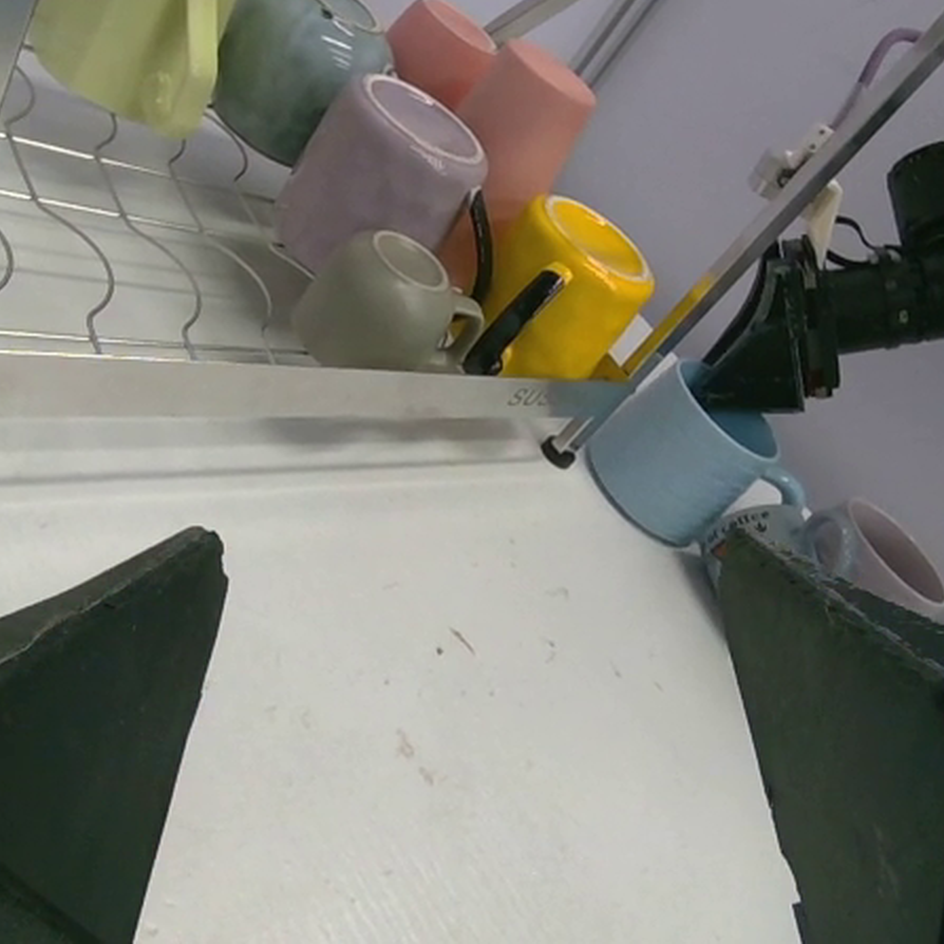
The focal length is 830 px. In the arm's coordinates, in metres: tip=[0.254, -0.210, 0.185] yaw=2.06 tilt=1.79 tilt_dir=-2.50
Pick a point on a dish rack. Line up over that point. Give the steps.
Dish rack: pixel (53, 262)
Where the gripper would land: (138, 910)
Offset right in the image: about -0.137 m
Offset up in the image: about 0.247 m
Image right, in the arm's axes = (cos(yaw), sin(yaw)) = (cos(2.06), sin(2.06)) = (-0.470, 0.883)
Image up, in the arm's axes = (-sin(yaw), cos(yaw)) = (-0.883, -0.470)
Move = offset right * image right + offset up * image up = -0.137 * (-0.470, 0.883) + 0.247 * (-0.883, -0.470) = (-0.154, -0.237) m
New position = tip + move = (0.254, -0.210) + (-0.154, -0.237) = (0.100, -0.447) m
Length of the move = sqrt((-0.154)^2 + (-0.237)^2) = 0.283 m
Lined up already (within 0.02 m)? 0.283 >= 0.02, so no
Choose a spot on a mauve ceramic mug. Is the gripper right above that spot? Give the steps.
Mauve ceramic mug: pixel (391, 161)
Where the gripper would land: (138, 910)
Offset right in the image: about -0.028 m, after correcting for the viewing angle (in raw pixels, the point is right of the landing spot)
Offset up in the image: about 0.281 m
Image right, in the arm's axes = (cos(yaw), sin(yaw)) = (cos(2.06), sin(2.06)) = (-0.470, 0.883)
Image up, in the arm's axes = (-sin(yaw), cos(yaw)) = (-0.883, -0.470)
Move = offset right * image right + offset up * image up = -0.028 * (-0.470, 0.883) + 0.281 * (-0.883, -0.470) = (-0.235, -0.157) m
New position = tip + move = (0.254, -0.210) + (-0.235, -0.157) = (0.019, -0.367) m
Length of the move = sqrt((-0.235)^2 + (-0.157)^2) = 0.283 m
Lined up (within 0.02 m)? 0.283 >= 0.02, so no
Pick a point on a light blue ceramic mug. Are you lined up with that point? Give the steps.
Light blue ceramic mug: pixel (672, 463)
Where the gripper would land: (138, 910)
Offset right in the image: about 0.211 m
Offset up in the image: about 0.303 m
Image right, in the arm's axes = (cos(yaw), sin(yaw)) = (cos(2.06), sin(2.06)) = (-0.470, 0.883)
Image up, in the arm's axes = (-sin(yaw), cos(yaw)) = (-0.883, -0.470)
Move = offset right * image right + offset up * image up = 0.211 * (-0.470, 0.883) + 0.303 * (-0.883, -0.470) = (-0.367, 0.044) m
New position = tip + move = (0.254, -0.210) + (-0.367, 0.044) = (-0.113, -0.166) m
Length of the move = sqrt((-0.367)^2 + 0.044^2) = 0.370 m
Lined up (within 0.02 m)? 0.370 >= 0.02, so no
